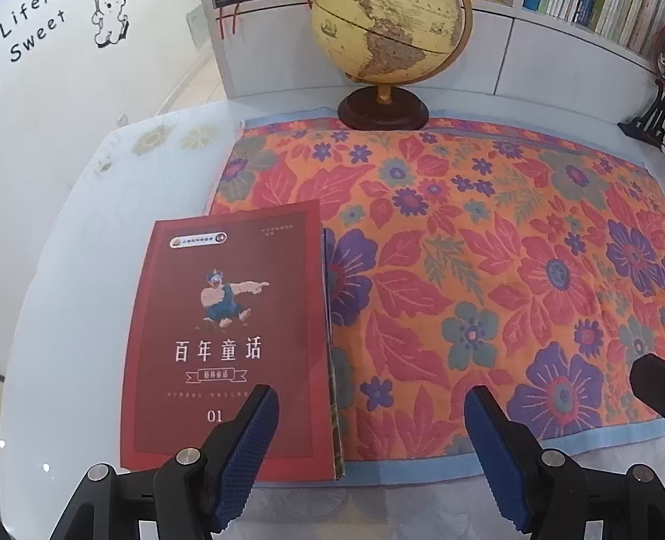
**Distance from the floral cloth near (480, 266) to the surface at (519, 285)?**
0.045m.

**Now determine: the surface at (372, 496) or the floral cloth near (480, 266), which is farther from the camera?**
The floral cloth near (480, 266).

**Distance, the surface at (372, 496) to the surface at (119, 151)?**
0.686m.

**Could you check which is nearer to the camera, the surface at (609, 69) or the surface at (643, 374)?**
The surface at (643, 374).

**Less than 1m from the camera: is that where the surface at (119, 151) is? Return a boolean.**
True

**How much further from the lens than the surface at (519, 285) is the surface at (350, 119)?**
0.161m.

